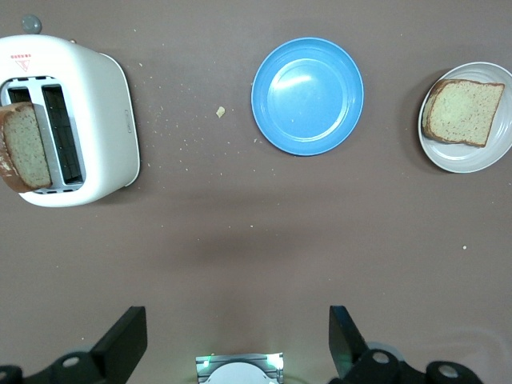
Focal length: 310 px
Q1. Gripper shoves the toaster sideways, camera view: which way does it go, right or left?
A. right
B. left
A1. B

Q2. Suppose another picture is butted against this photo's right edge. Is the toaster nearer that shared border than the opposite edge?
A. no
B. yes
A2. A

